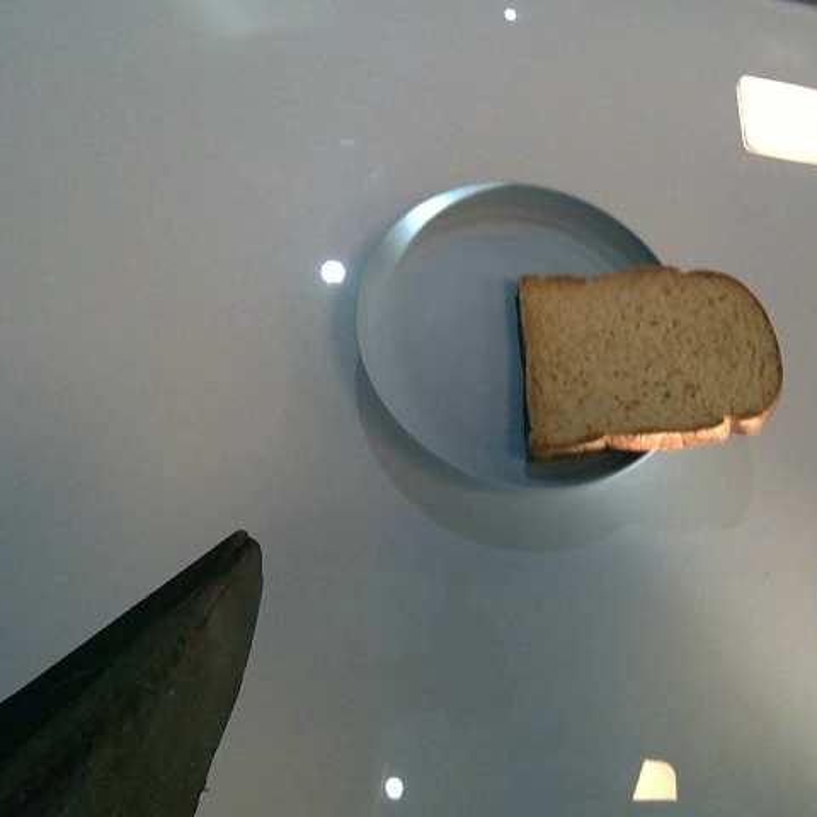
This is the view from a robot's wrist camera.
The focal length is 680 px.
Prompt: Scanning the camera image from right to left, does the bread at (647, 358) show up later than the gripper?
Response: no

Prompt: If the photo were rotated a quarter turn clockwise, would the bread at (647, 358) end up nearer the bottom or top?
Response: bottom

